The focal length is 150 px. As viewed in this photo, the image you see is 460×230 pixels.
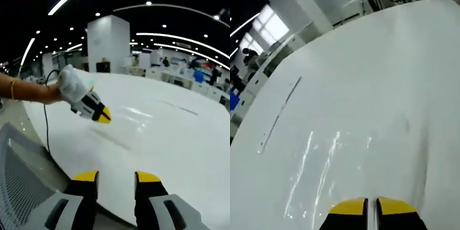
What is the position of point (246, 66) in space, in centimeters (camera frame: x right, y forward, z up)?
(-268.1, 325.9, 133.7)

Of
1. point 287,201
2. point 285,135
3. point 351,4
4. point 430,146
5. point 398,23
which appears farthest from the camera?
point 351,4

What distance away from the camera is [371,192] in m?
0.160

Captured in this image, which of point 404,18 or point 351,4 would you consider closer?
point 404,18

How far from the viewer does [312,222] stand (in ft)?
0.579

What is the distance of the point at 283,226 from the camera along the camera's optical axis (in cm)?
19.9

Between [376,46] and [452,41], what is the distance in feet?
0.633

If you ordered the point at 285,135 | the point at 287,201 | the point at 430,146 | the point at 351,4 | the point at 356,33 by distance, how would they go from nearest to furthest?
1. the point at 430,146
2. the point at 287,201
3. the point at 285,135
4. the point at 356,33
5. the point at 351,4

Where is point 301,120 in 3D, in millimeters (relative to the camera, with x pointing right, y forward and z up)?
(-102, 345, -11)

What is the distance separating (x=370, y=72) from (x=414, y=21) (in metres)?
0.263

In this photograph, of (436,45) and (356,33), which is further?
(356,33)

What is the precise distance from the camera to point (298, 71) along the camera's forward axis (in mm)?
603

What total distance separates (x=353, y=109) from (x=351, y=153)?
8.3cm

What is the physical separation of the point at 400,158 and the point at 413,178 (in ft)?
0.100

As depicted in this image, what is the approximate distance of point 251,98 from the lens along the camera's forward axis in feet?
6.419

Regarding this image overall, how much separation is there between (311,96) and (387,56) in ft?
0.688

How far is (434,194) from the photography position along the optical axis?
0.118 m

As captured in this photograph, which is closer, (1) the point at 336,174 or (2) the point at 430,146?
(2) the point at 430,146

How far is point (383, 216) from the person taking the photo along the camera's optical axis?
71 millimetres

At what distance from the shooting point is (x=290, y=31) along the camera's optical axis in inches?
159.17

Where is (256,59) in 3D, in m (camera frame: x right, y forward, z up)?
(-2.330, 3.262, 1.455)

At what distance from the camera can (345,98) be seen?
11.71 inches

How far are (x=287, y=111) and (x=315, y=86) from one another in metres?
0.111
